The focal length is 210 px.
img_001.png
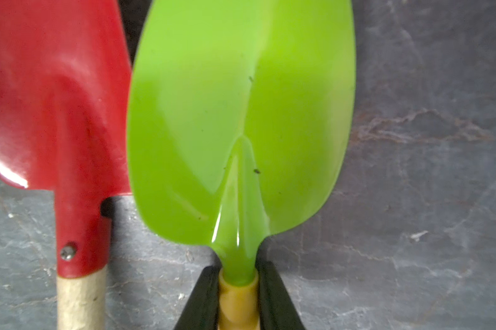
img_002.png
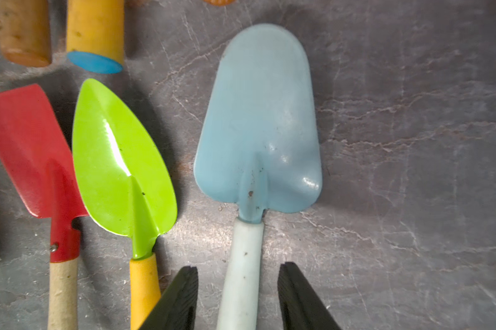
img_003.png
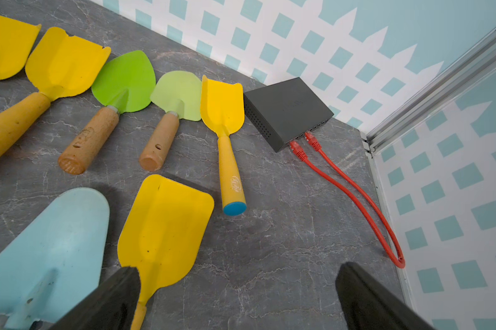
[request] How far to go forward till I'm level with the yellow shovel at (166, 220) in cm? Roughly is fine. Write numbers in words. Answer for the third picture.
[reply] ten centimetres
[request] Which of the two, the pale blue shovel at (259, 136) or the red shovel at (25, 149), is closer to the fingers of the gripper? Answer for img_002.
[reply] the pale blue shovel
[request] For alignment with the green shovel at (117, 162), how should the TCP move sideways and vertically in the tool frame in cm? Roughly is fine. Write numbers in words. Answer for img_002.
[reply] eight centimetres left, three centimetres up
